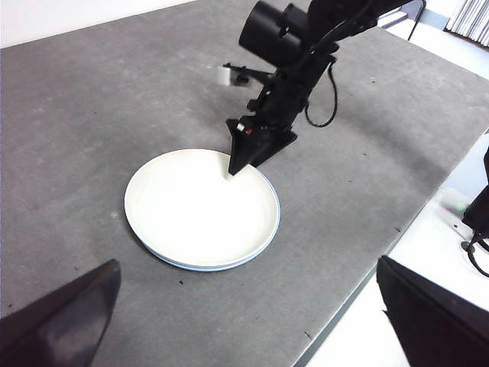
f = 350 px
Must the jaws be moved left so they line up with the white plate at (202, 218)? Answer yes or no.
Yes

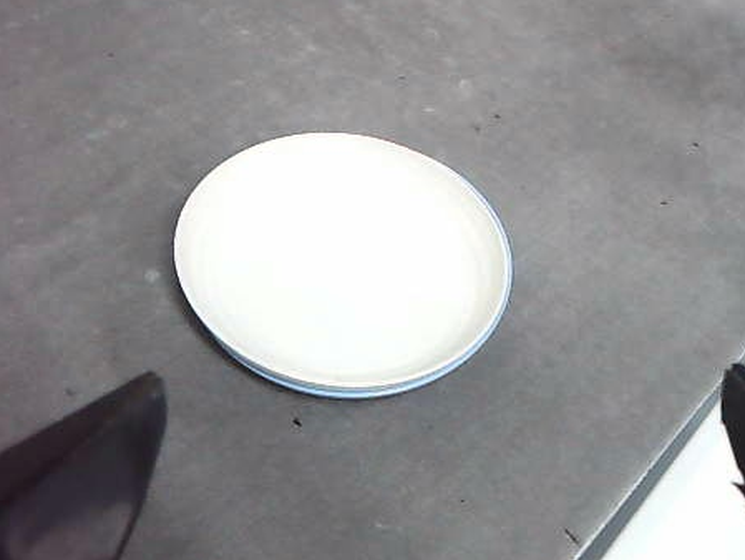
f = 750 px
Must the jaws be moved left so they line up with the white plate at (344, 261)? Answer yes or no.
Yes

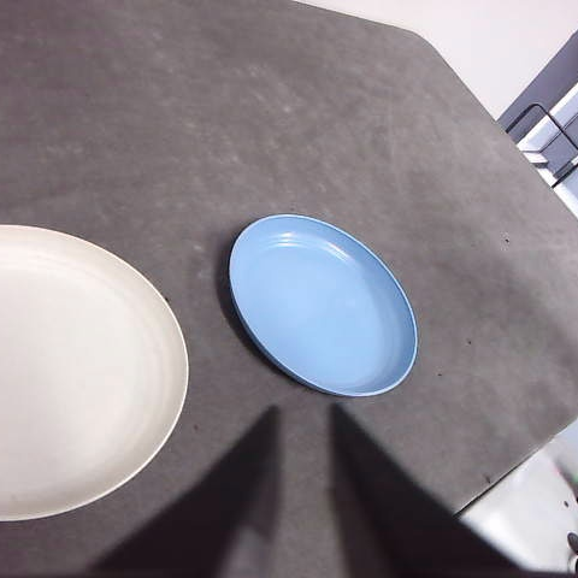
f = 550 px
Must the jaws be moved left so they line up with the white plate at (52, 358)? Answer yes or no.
Yes

